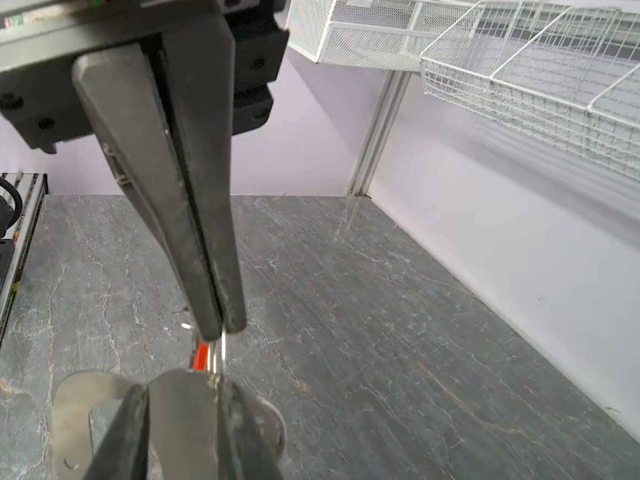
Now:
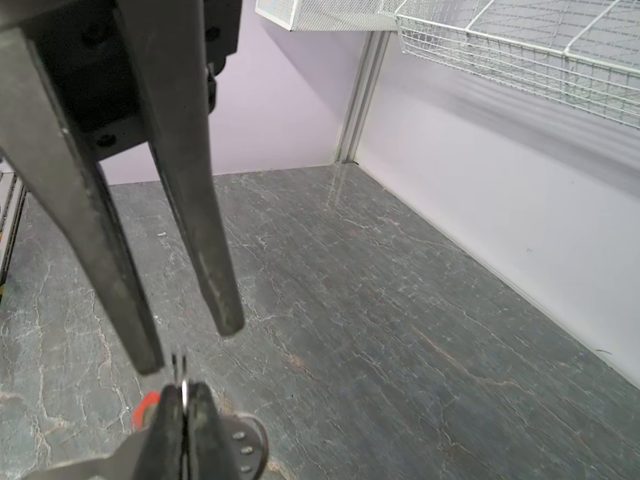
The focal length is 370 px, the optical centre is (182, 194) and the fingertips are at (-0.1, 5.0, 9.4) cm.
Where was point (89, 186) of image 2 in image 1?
[181, 180]
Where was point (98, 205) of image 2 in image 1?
[186, 196]
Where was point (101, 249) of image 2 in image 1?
[186, 233]
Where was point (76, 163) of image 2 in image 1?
[173, 159]
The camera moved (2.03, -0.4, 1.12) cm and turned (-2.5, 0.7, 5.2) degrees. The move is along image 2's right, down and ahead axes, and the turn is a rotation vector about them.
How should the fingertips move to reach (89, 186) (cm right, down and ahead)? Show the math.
In image 1: (181, 180)
Lens distortion: small
Without the rotation = (181, 180) rotated by (2.5, -0.7, -5.2) degrees = (174, 164)
Disparity in x = 174 - 89 = 85 px
Pixels from centre = 174 - 182 = -8 px
Depth = (focal length · move right - pixels from centre · move ahead) / disparity = (370 · 2.03 - (-8) · 1.12) / 85 = (751.1 - (-8.96)) / 85 = 760.06 / 85 = 8.9 cm
Right of the camera = (x - centre x) · depth / focal length = (89 - 182) · 8.9 / 370 = -2.2 cm
Down from the camera = (y - centre y) · depth / focal length = (186 - 194) · 8.9 / 370 = -0.2 cm
Offset = (right, down, depth) - fingertips = (-2.2, -0.2, 8.9) - (-0.1, 5.0, 9.4) = (-2.1, -5.2, -0.5) cm
Is that point where the fingertips would close? no
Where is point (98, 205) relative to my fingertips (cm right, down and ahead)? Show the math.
In image 1: (186, 196)
Lens distortion: small
Without the rotation = (186, 196) rotated by (2.5, -0.7, -5.2) degrees = (181, 180)
Disparity in x = 181 - 98 = 83 px
Pixels from centre = 181 - 182 = -1 px
Depth = (focal length · move right - pixels from centre · move ahead) / disparity = (370 · 2.03 - (-1) · 1.12) / 83 = (751.1 - (-1.12)) / 83 = 752.22 / 83 = 9.1 cm
Right of the camera = (x - centre x) · depth / focal length = (98 - 182) · 9.1 / 370 = -2.1 cm
Down from the camera = (y - centre y) · depth / focal length = (205 - 194) · 9.1 / 370 = 0.3 cm
Offset = (right, down, depth) - fingertips = (-2.1, 0.3, 9.1) - (-0.1, 5.0, 9.4) = (-2.0, -4.7, -0.3) cm
Is that point where the fingertips would close? no
